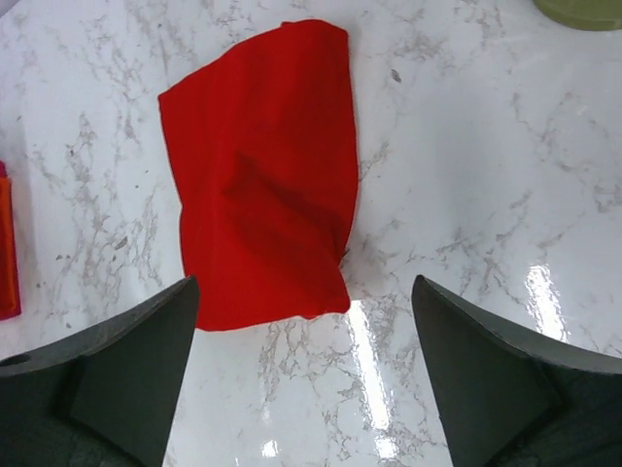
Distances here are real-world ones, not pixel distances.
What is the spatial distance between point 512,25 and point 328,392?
0.32 meters

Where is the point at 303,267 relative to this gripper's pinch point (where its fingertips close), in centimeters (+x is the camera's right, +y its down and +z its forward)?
(-0.2, 0.3, 12.6)

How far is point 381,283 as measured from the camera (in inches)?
12.18

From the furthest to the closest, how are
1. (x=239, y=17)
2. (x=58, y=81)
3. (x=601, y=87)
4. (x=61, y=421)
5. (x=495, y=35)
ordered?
1. (x=58, y=81)
2. (x=239, y=17)
3. (x=495, y=35)
4. (x=601, y=87)
5. (x=61, y=421)

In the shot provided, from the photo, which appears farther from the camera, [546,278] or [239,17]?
[239,17]

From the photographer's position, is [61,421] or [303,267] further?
[303,267]

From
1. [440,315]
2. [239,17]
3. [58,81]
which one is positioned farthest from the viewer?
[58,81]

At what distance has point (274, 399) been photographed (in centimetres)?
35.2

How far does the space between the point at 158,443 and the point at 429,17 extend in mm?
329

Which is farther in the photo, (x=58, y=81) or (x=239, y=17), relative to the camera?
(x=58, y=81)

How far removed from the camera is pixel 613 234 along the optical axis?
242mm

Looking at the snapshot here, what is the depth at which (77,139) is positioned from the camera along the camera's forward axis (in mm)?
492

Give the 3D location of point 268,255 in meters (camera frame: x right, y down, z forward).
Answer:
(-0.029, 0.015, 0.276)

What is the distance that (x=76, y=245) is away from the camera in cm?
48.9

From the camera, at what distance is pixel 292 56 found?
0.993ft

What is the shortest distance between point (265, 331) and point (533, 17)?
328mm

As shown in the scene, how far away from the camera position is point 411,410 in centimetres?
29.7

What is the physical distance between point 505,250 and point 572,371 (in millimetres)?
231

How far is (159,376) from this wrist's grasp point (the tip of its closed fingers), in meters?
0.06

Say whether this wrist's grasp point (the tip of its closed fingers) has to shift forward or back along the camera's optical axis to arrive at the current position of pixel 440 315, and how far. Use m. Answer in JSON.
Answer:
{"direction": "back", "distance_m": 0.031}

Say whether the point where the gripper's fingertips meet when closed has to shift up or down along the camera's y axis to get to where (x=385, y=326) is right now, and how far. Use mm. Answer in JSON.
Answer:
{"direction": "down", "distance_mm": 54}

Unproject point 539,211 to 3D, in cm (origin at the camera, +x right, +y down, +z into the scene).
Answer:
(16.0, -1.6, 26.1)

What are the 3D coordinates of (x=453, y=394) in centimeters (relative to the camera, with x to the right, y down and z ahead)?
(4.2, 4.6, 10.9)

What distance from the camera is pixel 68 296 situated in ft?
1.62

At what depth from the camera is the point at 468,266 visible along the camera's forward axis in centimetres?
28.0

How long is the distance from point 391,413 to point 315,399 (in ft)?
0.22

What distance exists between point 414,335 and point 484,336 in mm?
219
